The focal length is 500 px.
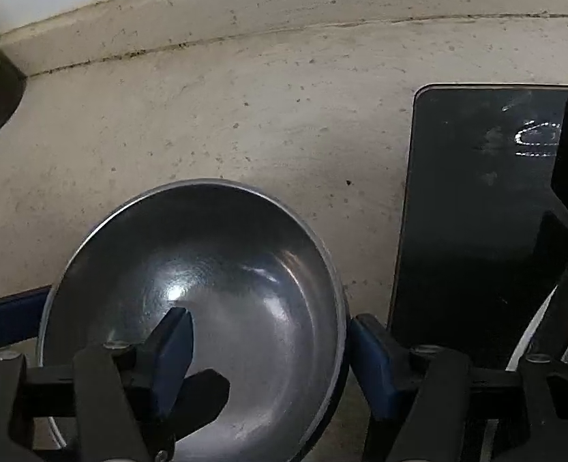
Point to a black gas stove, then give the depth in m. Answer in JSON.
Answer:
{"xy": [481, 195], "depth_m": 0.198}

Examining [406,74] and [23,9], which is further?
[23,9]

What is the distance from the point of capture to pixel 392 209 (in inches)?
8.45

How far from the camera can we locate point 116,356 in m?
0.09

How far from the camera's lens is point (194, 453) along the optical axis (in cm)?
14.9

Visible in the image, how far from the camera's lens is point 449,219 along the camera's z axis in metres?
0.20

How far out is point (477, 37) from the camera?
0.791 feet

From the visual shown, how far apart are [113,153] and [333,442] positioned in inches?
8.16

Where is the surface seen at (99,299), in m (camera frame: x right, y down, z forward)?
(-0.063, 0.024, 0.166)

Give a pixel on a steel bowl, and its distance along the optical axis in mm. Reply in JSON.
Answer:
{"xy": [208, 277], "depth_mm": 168}

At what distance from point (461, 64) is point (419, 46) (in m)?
0.03

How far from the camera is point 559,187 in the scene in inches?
6.53

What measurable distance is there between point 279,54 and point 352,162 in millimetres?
92

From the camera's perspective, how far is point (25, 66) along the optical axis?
0.36 meters

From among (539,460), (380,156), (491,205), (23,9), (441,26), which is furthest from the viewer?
(23,9)

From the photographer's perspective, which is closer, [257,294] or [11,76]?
[257,294]

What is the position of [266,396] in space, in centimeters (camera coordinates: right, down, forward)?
(-0.5, 5.2, 15.3)

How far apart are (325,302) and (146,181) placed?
0.16 meters

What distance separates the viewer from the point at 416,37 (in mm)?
255
